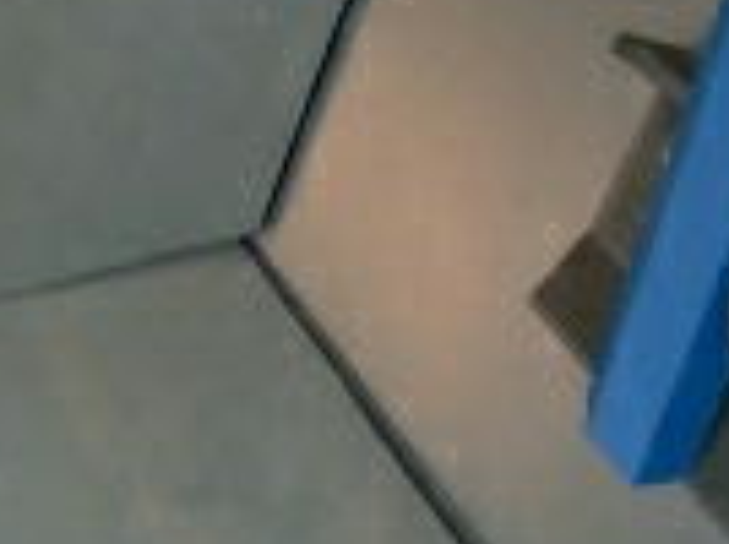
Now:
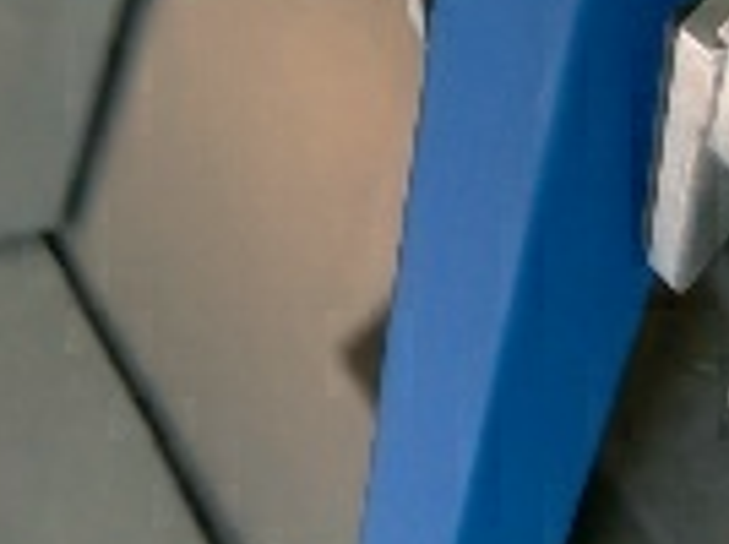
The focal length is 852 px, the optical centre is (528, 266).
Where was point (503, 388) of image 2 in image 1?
[703, 280]
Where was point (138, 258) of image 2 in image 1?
[329, 251]
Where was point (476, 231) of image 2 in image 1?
[694, 194]
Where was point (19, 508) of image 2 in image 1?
[250, 440]
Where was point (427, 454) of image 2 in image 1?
[648, 326]
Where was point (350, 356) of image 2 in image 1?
[530, 298]
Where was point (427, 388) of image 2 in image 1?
[652, 287]
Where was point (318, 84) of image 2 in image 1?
[488, 117]
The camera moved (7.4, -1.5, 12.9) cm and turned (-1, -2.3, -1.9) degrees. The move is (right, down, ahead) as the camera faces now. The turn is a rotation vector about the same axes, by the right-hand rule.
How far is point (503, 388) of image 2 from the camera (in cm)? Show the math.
Match in image 1: (703, 280)
Lens distortion: small, but non-square pixels can throw off triangulation
Depth by eye: about 15.1 cm
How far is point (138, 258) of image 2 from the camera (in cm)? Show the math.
Match in image 1: (329, 251)
Lens distortion: small
Corrected for the turn = (329, 251) rotated by (1, 2.3, 1.9) degrees = (365, 230)
Disparity in x = 365 - 138 = 227 px
Pixels from centre = 365 - 528 = -163 px
Depth = (focal length * move right - pixels from centre * move ahead) / disparity = (852 * 7.4 - (-163) * 12.9) / 227 = (6304.8 - (-2102.7)) / 227 = 8407.5 / 227 = 37.0 cm
